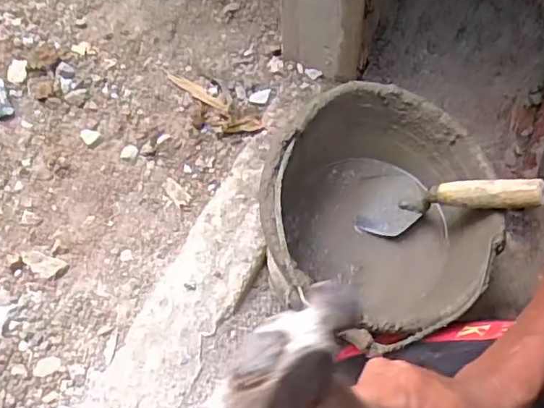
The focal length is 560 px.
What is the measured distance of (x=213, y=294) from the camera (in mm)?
721

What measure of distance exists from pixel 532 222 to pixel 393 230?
30.1cm

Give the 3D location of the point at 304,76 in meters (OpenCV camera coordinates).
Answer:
(0.053, -0.205, 0.892)

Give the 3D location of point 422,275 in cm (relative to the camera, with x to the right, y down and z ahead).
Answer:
(17.8, 8.5, 65.4)

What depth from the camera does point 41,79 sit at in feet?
3.127

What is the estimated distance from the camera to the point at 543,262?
2.658 feet

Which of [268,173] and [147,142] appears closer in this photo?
[268,173]

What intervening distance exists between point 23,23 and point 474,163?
0.836 m

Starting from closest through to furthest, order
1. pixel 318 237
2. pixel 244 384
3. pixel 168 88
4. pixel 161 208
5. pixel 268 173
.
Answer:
pixel 244 384
pixel 268 173
pixel 318 237
pixel 161 208
pixel 168 88

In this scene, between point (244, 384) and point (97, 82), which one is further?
point (97, 82)

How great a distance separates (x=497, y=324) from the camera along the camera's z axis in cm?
54.4

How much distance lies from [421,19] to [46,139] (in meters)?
0.634

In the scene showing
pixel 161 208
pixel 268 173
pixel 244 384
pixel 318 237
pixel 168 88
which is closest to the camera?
pixel 244 384

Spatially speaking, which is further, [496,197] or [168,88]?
[168,88]

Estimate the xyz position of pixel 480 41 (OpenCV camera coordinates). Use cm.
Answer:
(34.5, -26.9, 90.7)

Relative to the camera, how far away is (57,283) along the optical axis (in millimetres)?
765

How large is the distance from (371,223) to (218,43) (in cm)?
47.9

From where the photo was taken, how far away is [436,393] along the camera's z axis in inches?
12.84

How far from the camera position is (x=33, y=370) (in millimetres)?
689

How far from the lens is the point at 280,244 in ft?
1.758

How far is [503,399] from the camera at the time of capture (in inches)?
14.16

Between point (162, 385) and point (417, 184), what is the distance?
15.91 inches

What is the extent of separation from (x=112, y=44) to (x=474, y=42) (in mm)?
627
